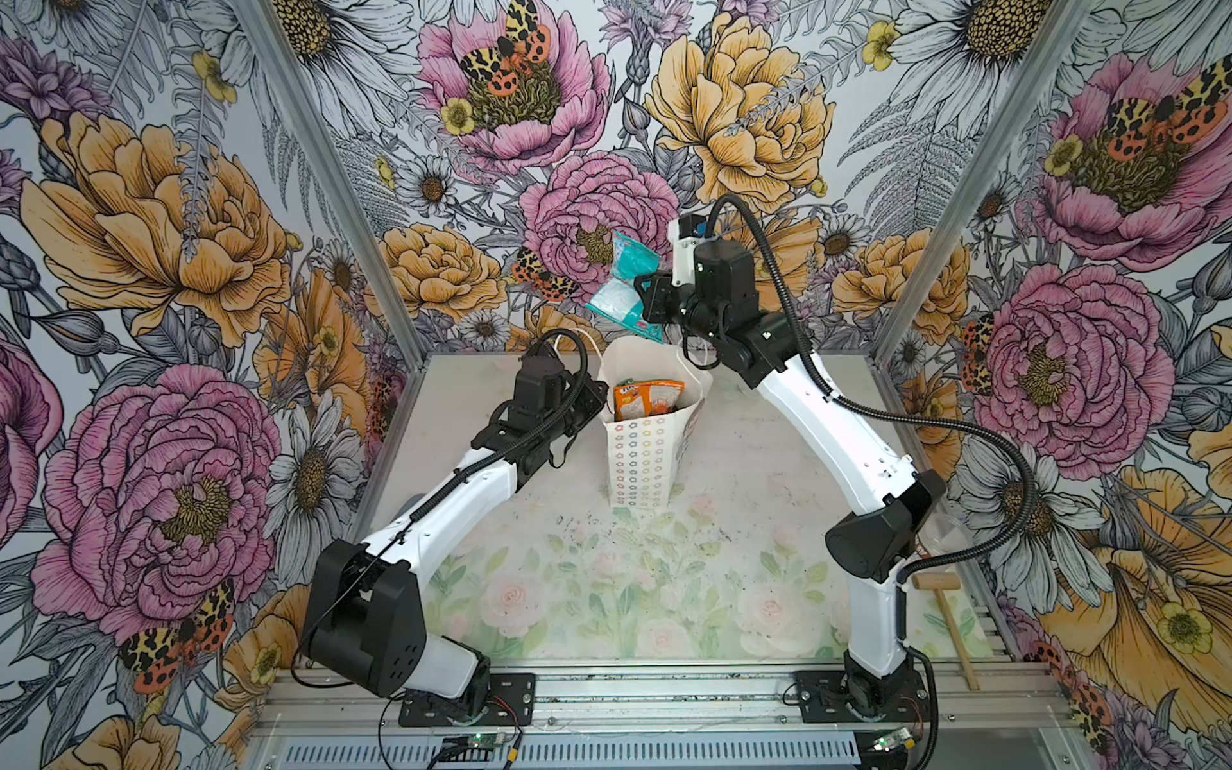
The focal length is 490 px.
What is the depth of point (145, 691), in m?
0.573
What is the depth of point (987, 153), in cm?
87.2
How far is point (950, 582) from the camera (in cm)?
86.6
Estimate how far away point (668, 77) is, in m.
0.811
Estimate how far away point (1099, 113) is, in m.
0.697
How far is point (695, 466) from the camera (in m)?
1.033
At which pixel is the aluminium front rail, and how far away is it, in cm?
(555, 720), 74.8 cm
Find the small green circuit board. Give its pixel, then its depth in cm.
(489, 740), 72.0 cm
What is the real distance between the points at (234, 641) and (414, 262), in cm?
74.9
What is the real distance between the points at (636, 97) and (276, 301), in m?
0.685
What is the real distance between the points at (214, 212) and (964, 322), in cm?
127.7
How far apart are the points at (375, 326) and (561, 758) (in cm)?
91.7
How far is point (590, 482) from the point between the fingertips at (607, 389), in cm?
25.1
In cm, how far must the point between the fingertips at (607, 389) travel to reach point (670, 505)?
28.6
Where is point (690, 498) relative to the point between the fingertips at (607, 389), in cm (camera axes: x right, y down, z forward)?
16.0, 21.6, 13.9
